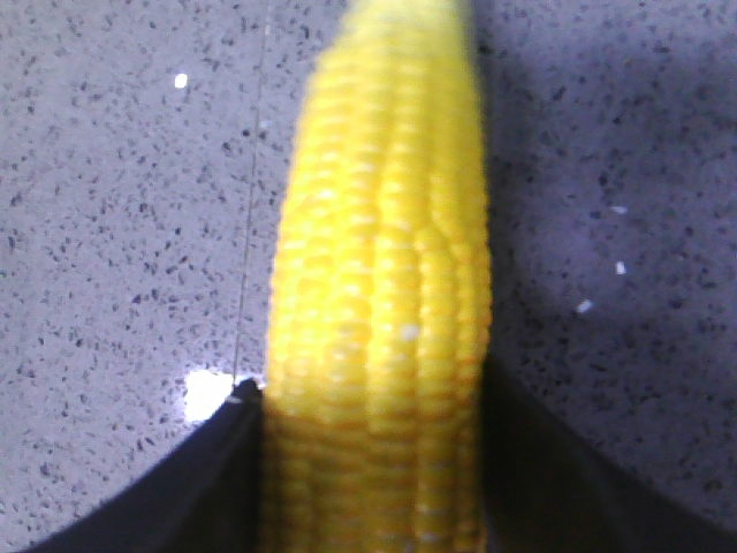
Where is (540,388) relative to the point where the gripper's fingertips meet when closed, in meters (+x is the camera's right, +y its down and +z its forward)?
(0.040, -0.001, 0.024)

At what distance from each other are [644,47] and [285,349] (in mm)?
113

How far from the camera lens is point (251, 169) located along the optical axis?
16.0cm

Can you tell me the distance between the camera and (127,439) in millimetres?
165

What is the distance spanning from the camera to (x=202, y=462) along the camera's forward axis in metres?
0.082

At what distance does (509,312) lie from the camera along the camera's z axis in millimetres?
143

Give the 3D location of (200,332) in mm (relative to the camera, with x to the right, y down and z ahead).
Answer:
(-47, 20, 162)

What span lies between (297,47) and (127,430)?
0.119m

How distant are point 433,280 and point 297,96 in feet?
0.264

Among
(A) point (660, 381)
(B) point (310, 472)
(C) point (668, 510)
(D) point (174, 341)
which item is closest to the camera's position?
(C) point (668, 510)

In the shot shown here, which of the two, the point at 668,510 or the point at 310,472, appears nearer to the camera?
the point at 668,510

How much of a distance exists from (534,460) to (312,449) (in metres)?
0.037

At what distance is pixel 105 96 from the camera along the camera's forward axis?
0.562 feet

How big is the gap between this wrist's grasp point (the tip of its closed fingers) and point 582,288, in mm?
61

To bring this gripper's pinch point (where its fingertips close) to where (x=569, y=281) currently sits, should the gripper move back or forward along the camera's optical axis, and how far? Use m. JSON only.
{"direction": "forward", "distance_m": 0.024}

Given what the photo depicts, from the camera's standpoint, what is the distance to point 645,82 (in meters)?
0.139

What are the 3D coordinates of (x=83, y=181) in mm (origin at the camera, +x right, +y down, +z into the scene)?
(-85, -25, 172)

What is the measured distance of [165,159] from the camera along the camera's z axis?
0.545 ft

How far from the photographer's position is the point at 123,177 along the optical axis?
169 mm

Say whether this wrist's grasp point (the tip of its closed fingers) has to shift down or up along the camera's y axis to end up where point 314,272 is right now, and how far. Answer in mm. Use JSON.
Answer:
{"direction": "up", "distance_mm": 30}

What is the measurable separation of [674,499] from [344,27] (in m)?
0.144

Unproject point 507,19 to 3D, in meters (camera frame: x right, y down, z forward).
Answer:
(0.037, -0.063, 0.147)

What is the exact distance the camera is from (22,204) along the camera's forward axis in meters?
0.176

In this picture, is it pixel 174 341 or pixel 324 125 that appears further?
pixel 174 341

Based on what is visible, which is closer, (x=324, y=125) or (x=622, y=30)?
(x=324, y=125)

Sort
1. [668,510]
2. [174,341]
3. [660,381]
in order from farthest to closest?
[174,341] → [660,381] → [668,510]

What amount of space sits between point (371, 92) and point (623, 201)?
0.229ft
